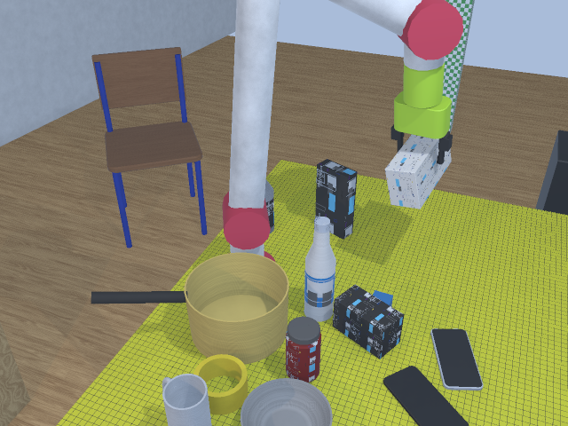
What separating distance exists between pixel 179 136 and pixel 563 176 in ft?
5.802

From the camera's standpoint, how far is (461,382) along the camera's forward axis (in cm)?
103.4

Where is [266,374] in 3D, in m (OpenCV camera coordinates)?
(-0.032, 0.299, 1.060)

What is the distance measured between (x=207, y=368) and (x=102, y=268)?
184.2 cm

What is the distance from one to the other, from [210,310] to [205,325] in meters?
0.158

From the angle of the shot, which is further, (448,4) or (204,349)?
(204,349)

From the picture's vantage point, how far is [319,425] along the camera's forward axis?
953 millimetres

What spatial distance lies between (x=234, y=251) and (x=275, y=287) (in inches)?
4.77

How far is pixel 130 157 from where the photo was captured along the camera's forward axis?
267.4 cm

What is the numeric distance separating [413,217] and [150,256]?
1.655 m

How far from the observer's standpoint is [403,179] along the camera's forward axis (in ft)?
3.648

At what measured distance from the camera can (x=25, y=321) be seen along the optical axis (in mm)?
2430

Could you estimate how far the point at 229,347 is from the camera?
1.051m

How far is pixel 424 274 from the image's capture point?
1.294 meters

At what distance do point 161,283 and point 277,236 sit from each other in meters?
1.358

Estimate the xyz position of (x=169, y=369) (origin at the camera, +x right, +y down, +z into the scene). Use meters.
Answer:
(-0.213, 0.293, 1.070)

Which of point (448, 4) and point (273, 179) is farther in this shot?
point (273, 179)

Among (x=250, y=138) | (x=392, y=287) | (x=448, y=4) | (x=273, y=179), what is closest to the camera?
(x=448, y=4)

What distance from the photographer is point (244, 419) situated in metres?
0.944

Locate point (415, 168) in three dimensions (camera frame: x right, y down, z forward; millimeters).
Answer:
(253, -86, 1098)

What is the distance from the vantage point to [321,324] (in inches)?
45.89

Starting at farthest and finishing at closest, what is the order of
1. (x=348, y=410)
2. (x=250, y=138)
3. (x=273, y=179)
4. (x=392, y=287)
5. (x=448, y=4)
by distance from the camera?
(x=273, y=179) → (x=392, y=287) → (x=250, y=138) → (x=348, y=410) → (x=448, y=4)

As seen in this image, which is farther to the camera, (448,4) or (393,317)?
(393,317)
